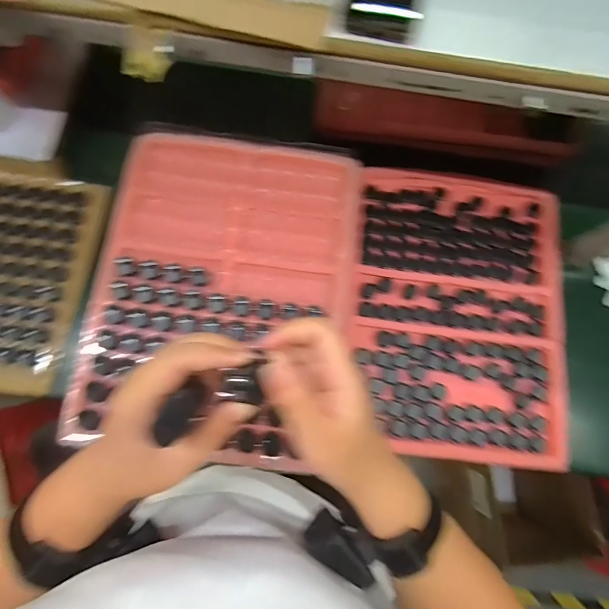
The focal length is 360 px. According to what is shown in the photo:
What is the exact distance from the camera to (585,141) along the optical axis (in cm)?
62.5

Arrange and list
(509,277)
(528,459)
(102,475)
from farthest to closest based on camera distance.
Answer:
(509,277) > (528,459) > (102,475)

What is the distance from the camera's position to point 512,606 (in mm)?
271

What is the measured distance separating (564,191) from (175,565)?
0.81 meters

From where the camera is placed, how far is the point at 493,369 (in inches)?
24.39

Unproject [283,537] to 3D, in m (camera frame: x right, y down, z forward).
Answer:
(-0.017, 0.181, 0.283)

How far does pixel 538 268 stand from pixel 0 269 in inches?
37.59

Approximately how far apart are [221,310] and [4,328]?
381 millimetres

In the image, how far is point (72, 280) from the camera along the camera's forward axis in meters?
0.64

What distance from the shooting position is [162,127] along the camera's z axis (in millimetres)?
622

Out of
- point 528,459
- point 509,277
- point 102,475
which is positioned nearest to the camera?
point 102,475

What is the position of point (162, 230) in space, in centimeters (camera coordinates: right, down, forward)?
(-22.5, -11.8, 57.8)

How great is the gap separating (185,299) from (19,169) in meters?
0.42

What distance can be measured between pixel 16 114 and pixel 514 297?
92.9 centimetres

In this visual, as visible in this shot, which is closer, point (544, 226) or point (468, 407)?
point (468, 407)

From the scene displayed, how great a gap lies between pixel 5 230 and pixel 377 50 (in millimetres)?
679

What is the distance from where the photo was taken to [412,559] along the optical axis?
0.829 ft

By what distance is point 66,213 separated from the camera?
65.9 centimetres

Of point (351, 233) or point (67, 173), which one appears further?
point (67, 173)

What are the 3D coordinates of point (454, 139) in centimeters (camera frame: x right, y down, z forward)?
(30.1, -33.2, 73.1)

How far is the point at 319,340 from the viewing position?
23.1 cm

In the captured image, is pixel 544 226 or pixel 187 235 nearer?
pixel 187 235

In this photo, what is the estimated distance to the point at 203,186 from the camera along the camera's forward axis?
604 mm
